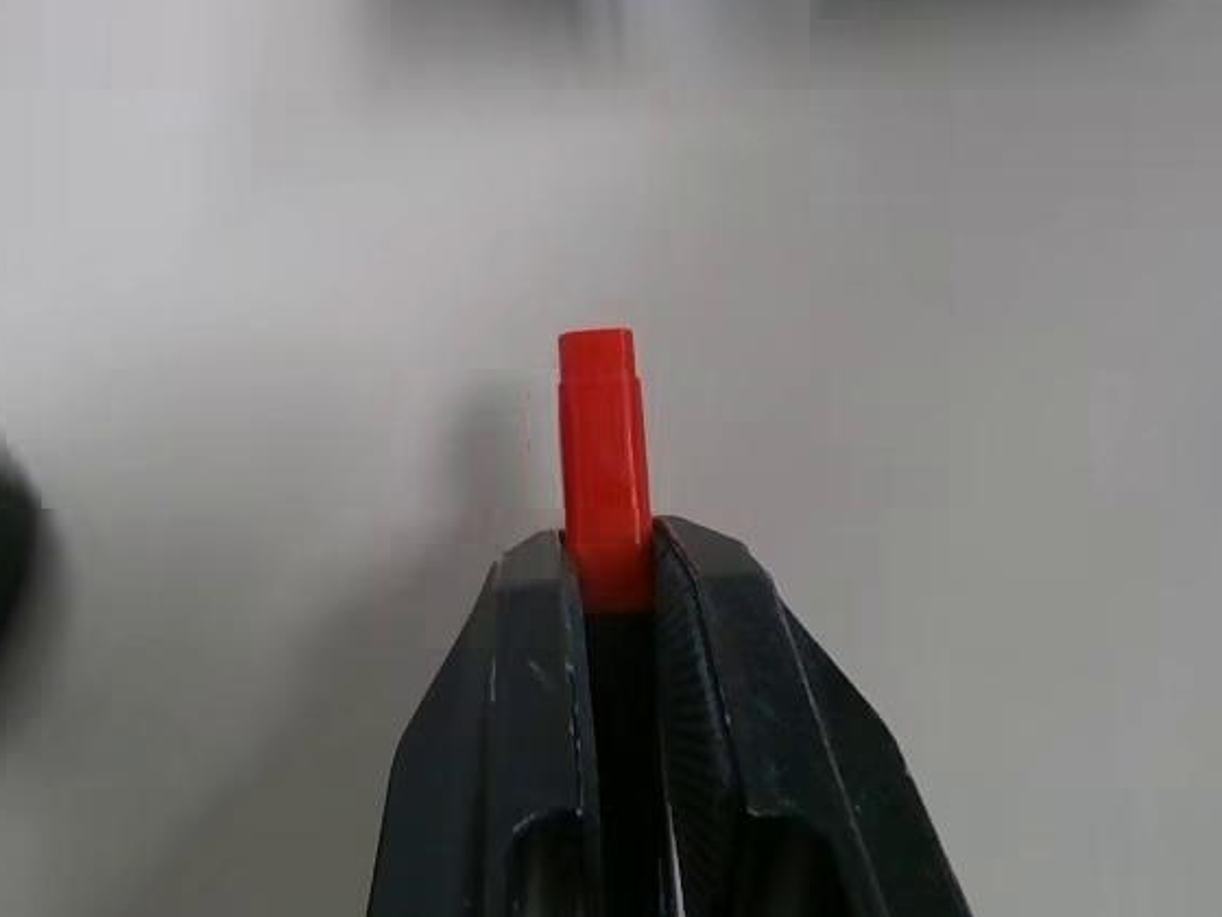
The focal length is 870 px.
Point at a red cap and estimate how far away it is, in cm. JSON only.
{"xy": [601, 455], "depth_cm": 9.2}
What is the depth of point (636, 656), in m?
0.087
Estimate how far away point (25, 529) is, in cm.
14.2
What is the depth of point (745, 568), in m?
0.079
